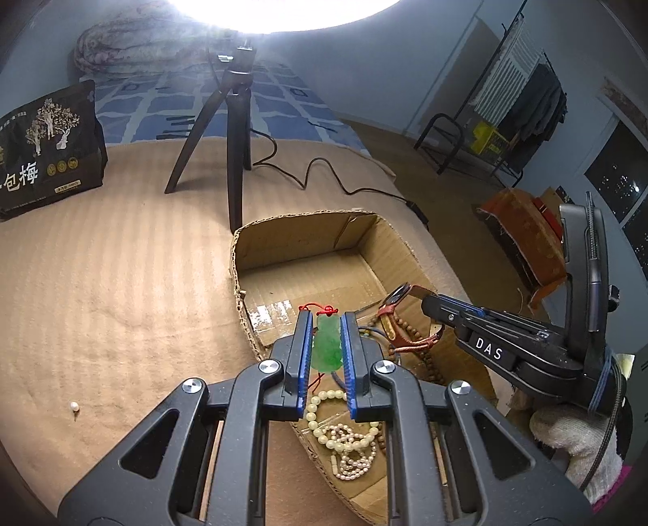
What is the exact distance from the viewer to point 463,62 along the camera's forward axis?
1.29 meters

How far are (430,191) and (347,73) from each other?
36.64 inches

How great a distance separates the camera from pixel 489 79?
3.505 feet

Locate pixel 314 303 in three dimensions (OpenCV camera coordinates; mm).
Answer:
(-10, 47, 239)

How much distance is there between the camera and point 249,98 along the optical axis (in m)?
0.21

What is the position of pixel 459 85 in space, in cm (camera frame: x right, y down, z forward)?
(111.1, -140.4, 148.1)

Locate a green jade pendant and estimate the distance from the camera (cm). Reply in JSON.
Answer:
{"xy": [326, 347], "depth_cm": 11.4}

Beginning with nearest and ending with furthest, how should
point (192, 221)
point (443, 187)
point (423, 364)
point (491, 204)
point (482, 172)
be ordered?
point (423, 364) → point (192, 221) → point (491, 204) → point (443, 187) → point (482, 172)

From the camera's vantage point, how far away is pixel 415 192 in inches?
48.16

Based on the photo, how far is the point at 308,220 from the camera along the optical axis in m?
0.23

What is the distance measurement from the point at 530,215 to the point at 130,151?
1.68 meters

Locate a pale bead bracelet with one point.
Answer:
(324, 421)

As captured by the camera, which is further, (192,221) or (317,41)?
(317,41)

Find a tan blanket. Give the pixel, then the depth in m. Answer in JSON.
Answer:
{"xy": [121, 283], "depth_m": 0.180}

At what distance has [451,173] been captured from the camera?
168.8 cm

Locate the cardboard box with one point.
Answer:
(242, 283)

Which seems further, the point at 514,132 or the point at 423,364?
the point at 514,132

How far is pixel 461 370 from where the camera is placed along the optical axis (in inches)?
8.12

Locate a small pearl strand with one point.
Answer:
(357, 457)

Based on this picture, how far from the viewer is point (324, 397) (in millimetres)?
183

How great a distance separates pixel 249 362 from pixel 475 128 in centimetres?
215.5

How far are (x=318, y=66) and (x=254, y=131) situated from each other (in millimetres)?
1184
